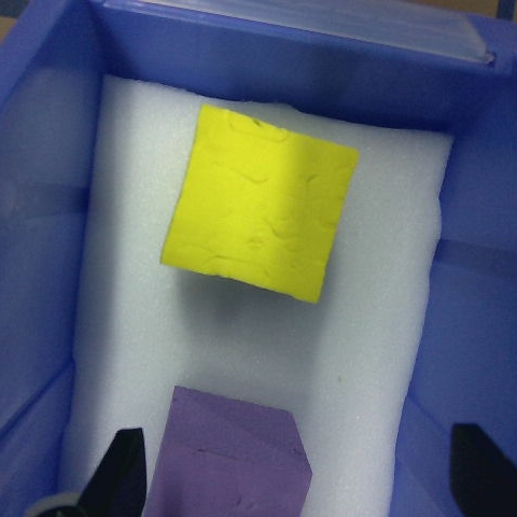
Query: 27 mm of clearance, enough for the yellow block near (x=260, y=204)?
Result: no
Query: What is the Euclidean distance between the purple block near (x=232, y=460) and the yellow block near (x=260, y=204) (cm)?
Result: Somewhere around 9.9 cm.
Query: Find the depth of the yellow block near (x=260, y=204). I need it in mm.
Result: The yellow block near (x=260, y=204) sits about 180 mm away.
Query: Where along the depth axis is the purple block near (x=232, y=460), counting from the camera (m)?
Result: 0.192 m or so.
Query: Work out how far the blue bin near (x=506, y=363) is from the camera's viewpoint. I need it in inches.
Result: Estimated at 7.4 in.
